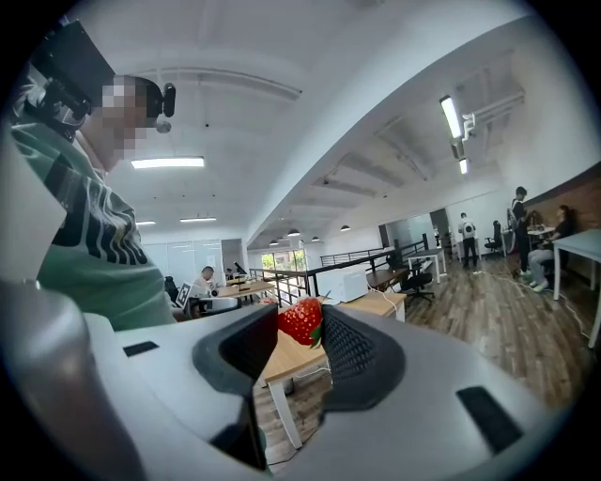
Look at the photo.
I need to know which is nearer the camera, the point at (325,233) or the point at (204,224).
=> point at (204,224)
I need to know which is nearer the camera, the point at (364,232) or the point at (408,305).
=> point at (408,305)
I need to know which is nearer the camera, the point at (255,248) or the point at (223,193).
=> point at (223,193)
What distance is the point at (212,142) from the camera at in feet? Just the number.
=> 7.5
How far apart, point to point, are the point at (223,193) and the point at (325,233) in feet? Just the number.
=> 18.7
